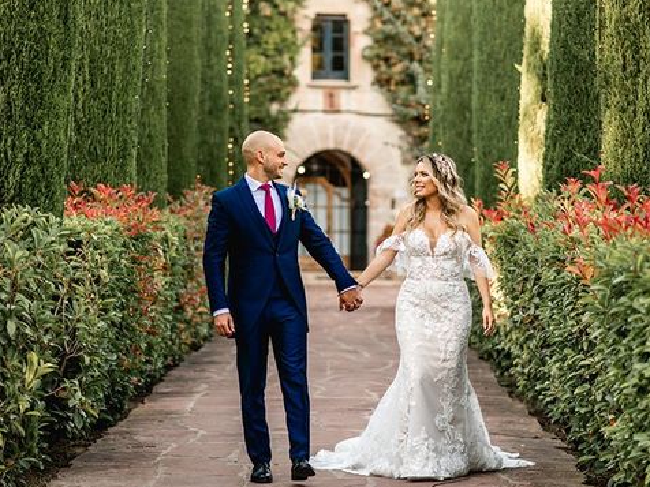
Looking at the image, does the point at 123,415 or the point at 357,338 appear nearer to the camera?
the point at 123,415

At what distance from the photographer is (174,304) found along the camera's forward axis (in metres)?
13.6

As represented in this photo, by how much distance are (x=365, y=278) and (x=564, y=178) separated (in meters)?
3.90

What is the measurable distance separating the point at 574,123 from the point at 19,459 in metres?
6.11

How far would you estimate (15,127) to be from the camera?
853cm

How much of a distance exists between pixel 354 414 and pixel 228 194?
324 centimetres

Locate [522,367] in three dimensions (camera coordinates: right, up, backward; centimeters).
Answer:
(146, -92, -1083)

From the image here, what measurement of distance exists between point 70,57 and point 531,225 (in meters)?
3.83

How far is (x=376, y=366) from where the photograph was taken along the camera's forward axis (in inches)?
553

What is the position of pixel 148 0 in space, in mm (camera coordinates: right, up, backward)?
(-1726, 2373, -14245)

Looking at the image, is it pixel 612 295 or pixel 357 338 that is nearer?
pixel 612 295

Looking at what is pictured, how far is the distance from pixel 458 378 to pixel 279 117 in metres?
24.9

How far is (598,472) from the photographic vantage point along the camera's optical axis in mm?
7701

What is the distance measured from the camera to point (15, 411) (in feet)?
23.7

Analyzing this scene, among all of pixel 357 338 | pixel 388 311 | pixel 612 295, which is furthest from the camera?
pixel 388 311

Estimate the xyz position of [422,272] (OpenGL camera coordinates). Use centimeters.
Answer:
(56, -17, -843)

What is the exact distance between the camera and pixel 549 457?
856 cm

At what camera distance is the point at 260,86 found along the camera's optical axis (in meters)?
32.8

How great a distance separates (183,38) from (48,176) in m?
9.73

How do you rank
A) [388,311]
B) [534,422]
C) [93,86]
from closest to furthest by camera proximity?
[534,422]
[93,86]
[388,311]

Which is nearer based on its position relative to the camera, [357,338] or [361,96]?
[357,338]

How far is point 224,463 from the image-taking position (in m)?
8.27

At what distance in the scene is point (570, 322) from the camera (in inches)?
316
